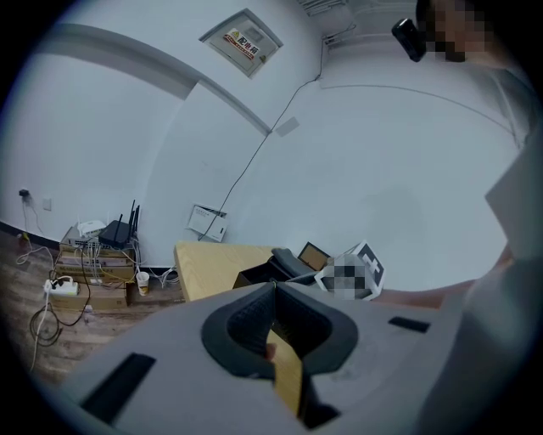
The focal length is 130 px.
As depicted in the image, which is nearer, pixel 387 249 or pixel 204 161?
pixel 387 249

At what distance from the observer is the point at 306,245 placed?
27.41 inches

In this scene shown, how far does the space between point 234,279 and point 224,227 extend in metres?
0.679

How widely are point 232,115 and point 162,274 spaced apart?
1.295m

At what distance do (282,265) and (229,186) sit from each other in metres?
0.838

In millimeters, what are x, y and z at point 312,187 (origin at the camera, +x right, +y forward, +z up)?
(246, 753, 183)

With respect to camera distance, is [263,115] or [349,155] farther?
[263,115]

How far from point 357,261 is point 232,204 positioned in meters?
1.058

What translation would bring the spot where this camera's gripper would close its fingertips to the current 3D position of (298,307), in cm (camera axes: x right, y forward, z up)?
(0.9, -3.9, -0.5)

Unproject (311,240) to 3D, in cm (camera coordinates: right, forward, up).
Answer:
(22.2, 69.7, -13.4)

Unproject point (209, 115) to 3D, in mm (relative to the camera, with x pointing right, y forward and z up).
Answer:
(-408, 657, 668)

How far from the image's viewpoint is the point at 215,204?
0.978 m

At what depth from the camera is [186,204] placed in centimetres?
82.3

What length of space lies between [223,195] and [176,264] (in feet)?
2.562

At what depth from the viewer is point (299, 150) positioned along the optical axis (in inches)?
33.93

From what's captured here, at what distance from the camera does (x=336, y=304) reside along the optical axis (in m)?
0.064

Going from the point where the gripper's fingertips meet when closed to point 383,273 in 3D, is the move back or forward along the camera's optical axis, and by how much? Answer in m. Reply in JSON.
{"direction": "forward", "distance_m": 0.030}

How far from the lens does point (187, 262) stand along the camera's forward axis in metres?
0.286

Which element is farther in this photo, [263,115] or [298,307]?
[263,115]

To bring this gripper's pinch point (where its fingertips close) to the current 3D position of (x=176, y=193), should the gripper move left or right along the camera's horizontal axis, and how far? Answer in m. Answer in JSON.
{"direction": "left", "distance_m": 0.664}

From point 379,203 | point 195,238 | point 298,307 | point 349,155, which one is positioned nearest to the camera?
point 298,307

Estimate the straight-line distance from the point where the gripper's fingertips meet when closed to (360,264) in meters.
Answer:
0.101

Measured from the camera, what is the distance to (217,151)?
811mm

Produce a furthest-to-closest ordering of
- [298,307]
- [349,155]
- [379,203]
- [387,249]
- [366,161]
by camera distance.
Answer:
[349,155]
[366,161]
[379,203]
[387,249]
[298,307]

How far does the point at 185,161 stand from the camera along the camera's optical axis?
700 millimetres

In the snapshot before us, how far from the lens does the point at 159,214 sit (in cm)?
71.9

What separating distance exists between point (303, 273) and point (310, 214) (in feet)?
1.461
